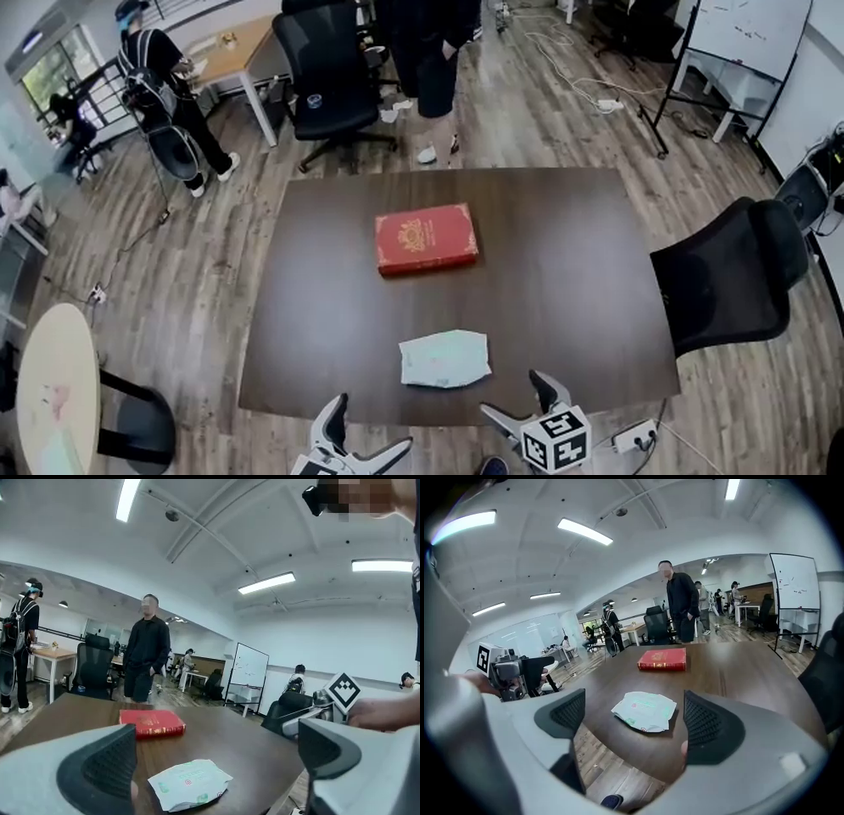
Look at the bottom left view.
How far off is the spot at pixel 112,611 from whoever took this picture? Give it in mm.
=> 4655
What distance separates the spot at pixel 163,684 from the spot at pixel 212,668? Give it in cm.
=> 208.6
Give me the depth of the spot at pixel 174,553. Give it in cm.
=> 290.6
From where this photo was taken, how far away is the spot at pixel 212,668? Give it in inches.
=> 202.7
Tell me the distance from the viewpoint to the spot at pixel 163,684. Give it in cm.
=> 477.7
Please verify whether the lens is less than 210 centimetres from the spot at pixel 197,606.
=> No
